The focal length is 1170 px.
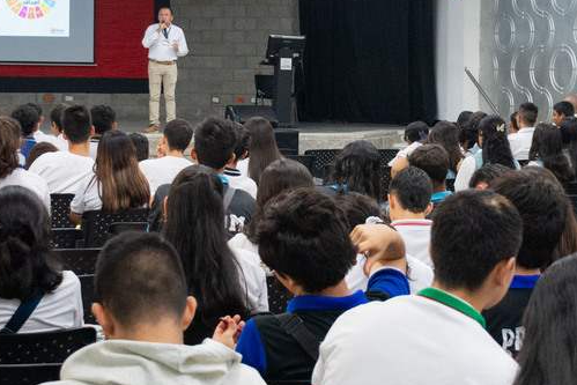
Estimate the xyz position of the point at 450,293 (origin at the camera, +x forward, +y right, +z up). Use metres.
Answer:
(2.38, 0.33, -0.20)

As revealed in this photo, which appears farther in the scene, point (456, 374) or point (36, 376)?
point (36, 376)

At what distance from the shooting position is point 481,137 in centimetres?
777

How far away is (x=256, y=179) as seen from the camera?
641cm

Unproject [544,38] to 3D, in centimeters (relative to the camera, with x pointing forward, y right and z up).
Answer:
(1414, 315, 189)

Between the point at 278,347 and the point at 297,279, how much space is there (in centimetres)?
17

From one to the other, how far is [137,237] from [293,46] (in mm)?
12014

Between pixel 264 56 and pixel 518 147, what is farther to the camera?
pixel 264 56

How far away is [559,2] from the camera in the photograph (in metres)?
13.8

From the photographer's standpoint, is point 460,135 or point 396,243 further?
point 460,135

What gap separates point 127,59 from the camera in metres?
16.9

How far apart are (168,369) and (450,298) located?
58 cm

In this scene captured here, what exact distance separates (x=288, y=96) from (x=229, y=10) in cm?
325

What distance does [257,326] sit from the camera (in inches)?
113

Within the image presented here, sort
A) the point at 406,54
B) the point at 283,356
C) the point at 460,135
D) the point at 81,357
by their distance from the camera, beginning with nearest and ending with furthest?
the point at 81,357
the point at 283,356
the point at 460,135
the point at 406,54

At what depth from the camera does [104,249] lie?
2.40 metres

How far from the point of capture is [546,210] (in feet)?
11.3

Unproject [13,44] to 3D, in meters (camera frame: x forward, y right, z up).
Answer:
(16.07, -3.71, 2.01)

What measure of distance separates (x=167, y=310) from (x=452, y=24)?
1348 centimetres

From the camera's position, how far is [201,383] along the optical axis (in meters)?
2.13

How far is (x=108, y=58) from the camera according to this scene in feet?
55.0

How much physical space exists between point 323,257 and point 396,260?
1.41ft

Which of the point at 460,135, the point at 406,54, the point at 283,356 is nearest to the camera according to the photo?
the point at 283,356
